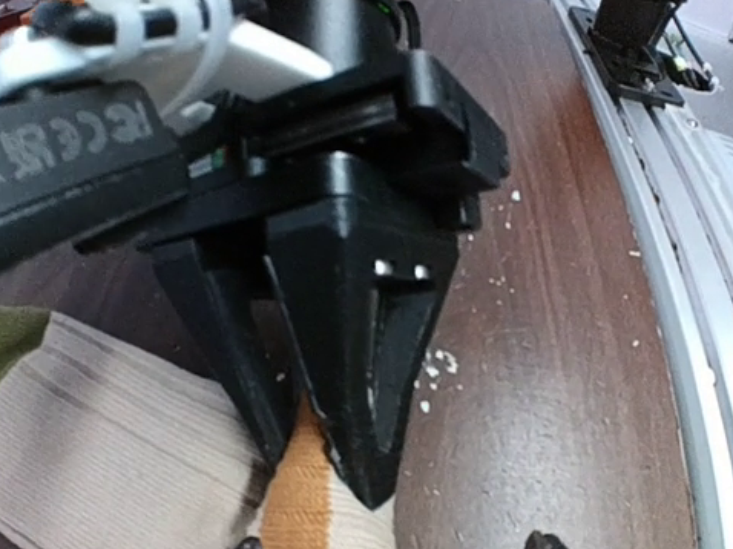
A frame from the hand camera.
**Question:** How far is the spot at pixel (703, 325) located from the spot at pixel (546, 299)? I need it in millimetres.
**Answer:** around 82 mm

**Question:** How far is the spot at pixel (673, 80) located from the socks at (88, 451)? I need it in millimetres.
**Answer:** around 517 mm

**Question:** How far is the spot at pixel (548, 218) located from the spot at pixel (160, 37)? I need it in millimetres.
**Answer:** around 218 mm

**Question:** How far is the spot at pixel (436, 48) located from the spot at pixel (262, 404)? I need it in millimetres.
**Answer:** around 339 mm

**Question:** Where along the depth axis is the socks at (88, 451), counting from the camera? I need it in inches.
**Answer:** around 5.9 in

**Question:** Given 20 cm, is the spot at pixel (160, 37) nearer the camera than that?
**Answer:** yep

